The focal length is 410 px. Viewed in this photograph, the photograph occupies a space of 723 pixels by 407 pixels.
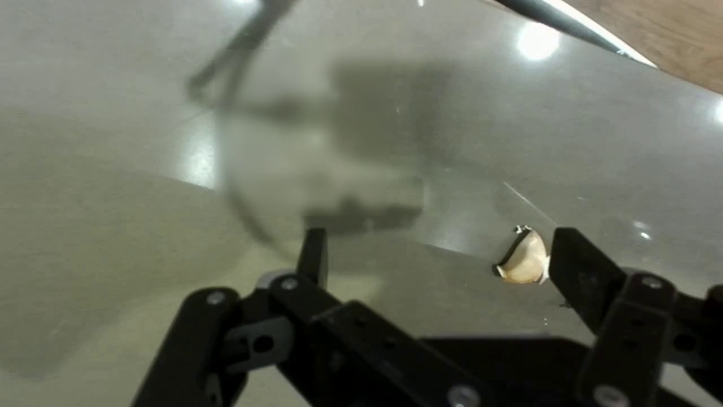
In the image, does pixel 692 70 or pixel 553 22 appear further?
pixel 692 70

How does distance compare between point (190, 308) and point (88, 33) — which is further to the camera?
point (88, 33)

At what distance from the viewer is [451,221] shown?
0.240 m

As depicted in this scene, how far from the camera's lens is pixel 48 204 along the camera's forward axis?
0.707 feet

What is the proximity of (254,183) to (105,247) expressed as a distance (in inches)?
3.53

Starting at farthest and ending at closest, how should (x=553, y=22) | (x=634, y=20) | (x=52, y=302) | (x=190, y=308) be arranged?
1. (x=634, y=20)
2. (x=553, y=22)
3. (x=52, y=302)
4. (x=190, y=308)

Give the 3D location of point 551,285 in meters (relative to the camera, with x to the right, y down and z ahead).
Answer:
(0.118, 0.051, 0.262)

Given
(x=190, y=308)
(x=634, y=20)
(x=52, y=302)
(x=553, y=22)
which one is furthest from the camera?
(x=634, y=20)

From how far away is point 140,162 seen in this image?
21.2cm

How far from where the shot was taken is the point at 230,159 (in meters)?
0.216

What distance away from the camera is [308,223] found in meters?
0.233

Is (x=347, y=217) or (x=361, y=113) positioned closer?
(x=361, y=113)

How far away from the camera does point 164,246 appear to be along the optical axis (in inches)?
9.05

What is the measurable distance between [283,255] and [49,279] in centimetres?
13.0

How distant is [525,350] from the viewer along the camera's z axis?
9.2 centimetres

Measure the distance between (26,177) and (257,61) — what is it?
5.17 inches

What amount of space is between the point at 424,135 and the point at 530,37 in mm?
70

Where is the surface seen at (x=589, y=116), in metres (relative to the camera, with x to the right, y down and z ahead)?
(0.121, -0.048, 0.223)

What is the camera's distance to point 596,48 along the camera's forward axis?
210 mm

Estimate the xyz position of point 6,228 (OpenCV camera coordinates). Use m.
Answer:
(-0.188, 0.012, 0.218)

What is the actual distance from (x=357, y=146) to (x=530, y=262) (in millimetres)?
126

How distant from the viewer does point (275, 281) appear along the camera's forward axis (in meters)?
0.115

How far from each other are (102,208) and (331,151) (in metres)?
0.125
